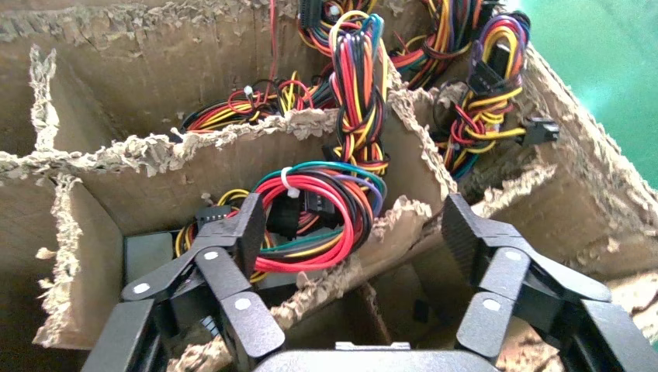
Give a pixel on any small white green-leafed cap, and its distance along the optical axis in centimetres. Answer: No small white green-leafed cap in view, so I can't say.
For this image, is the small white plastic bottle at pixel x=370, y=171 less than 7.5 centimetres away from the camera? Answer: I don't see any small white plastic bottle in this image.
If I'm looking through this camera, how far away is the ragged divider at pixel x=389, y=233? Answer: About 17.4 centimetres.
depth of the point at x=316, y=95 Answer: I'd say 21.8 centimetres.
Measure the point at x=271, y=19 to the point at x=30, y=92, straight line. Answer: Somewhere around 15.1 centimetres.
